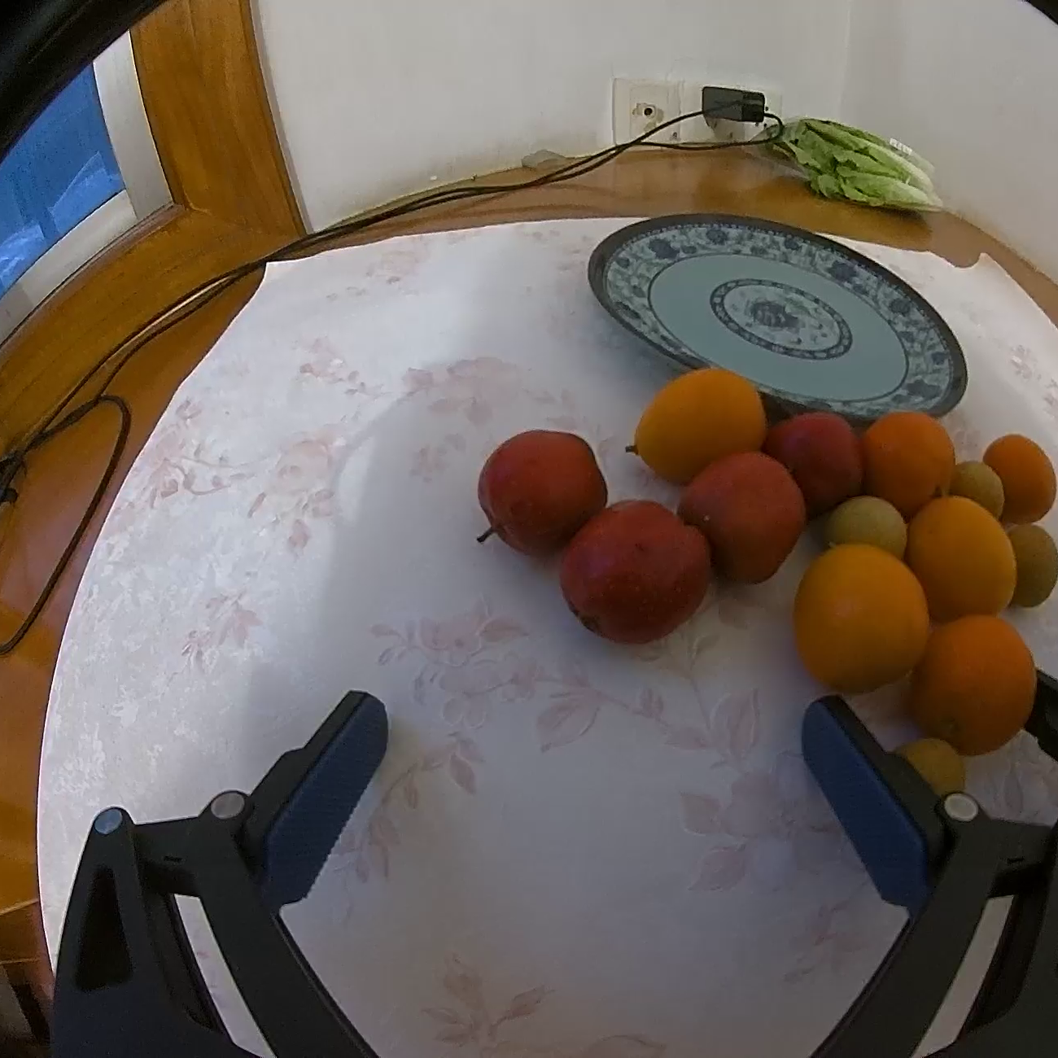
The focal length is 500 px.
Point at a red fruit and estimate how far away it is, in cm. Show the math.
Position in the image: (635, 570)
Edges: (594, 633), (675, 516)
Size in pixels = sqrt((675 - 594)**2 + (633 - 516)**2) = 142 px
True size ~ 3.1 cm
Depth = focal length * true size / size in pixels = 500 * 3.1 / 142 = 10.9 cm
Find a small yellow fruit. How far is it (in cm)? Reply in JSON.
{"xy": [706, 417], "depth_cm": 12.6}
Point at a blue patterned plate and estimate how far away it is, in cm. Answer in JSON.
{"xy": [784, 306], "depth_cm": 19.9}
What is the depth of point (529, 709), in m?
0.112
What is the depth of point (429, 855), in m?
0.093
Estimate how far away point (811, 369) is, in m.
0.173
